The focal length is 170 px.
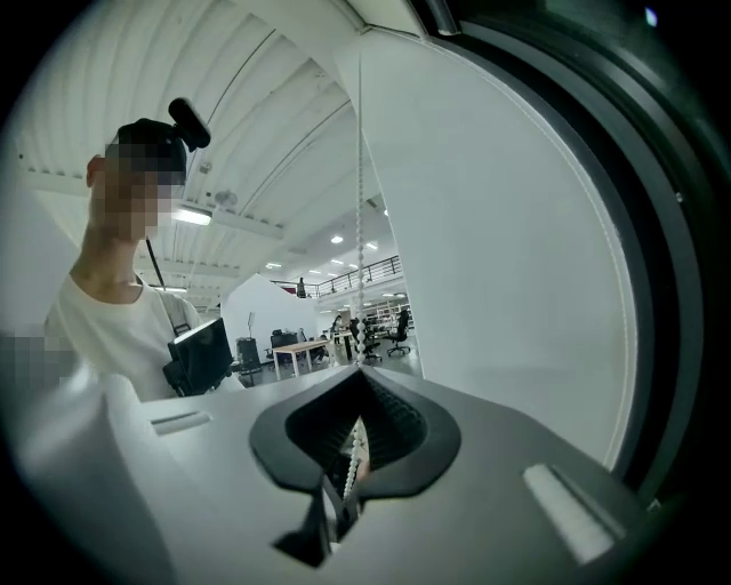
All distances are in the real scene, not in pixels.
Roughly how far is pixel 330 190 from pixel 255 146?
906 mm

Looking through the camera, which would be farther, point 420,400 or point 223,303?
point 223,303

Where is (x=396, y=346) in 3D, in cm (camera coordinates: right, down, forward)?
(80.2, 146.0, 397.8)

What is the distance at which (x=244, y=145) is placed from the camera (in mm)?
998

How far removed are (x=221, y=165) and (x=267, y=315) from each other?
394.6 centimetres

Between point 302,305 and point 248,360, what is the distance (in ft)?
6.851

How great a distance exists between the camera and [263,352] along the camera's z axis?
4044mm

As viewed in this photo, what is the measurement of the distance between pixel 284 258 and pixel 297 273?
50.1cm

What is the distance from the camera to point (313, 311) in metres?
4.971

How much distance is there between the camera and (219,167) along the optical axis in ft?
3.556

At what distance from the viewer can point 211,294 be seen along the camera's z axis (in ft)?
11.664

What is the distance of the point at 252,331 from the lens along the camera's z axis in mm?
3960

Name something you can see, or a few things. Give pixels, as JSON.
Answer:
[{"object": "ribbed white ceiling", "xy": [262, 114]}, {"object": "bead chain", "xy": [359, 229]}, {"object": "lit ceiling lamp", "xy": [192, 215]}]

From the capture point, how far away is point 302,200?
6.054 feet

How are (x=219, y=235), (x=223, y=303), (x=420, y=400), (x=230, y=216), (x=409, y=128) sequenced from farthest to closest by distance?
1. (x=223, y=303)
2. (x=219, y=235)
3. (x=230, y=216)
4. (x=409, y=128)
5. (x=420, y=400)

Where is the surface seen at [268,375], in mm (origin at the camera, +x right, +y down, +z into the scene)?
(-2218, 2097, 3491)

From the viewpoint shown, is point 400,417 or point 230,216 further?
point 230,216

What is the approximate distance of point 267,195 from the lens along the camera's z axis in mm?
1633
